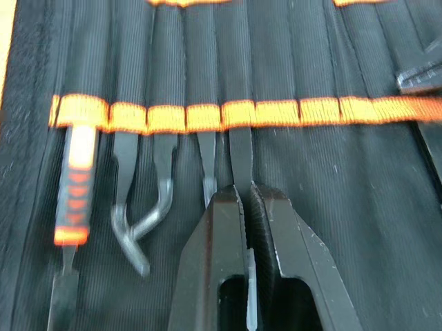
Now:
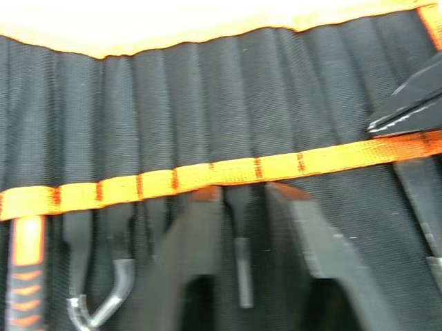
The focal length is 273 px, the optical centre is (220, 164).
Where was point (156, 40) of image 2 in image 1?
out of view
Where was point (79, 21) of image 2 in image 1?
out of view
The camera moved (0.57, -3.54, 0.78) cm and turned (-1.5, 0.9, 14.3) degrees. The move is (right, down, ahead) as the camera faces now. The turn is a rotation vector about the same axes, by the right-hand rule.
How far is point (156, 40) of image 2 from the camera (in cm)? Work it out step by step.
In image 1: out of view, so can't triangulate
Depth ≈ 12.7 cm
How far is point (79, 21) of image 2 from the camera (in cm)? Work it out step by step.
In image 1: out of view, so can't triangulate
Depth ≈ 12.7 cm
